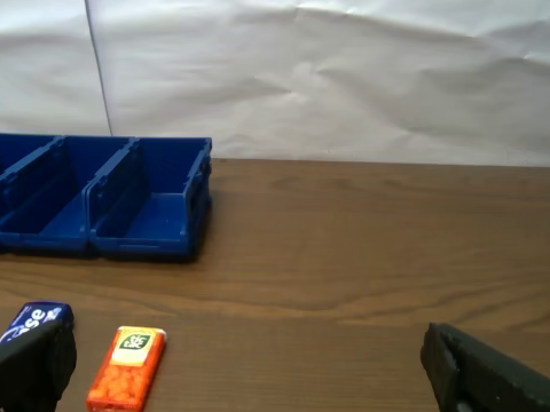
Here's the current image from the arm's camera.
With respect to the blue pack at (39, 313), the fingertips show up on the right side of the frame.
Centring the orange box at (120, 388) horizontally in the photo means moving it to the right.
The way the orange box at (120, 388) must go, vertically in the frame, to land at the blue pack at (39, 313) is up.
